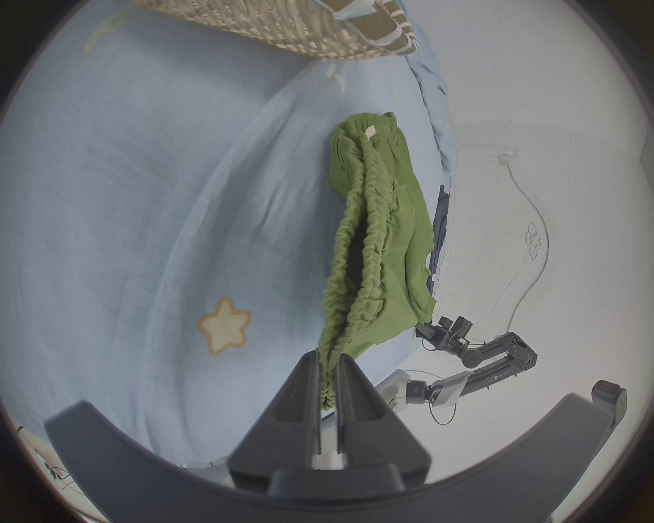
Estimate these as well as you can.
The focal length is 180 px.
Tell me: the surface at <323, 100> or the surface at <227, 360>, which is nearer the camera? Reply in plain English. It looks like the surface at <227, 360> is nearer.
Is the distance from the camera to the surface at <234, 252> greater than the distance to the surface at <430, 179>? No
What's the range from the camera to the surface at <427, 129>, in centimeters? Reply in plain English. Somewhere near 47.0 cm.
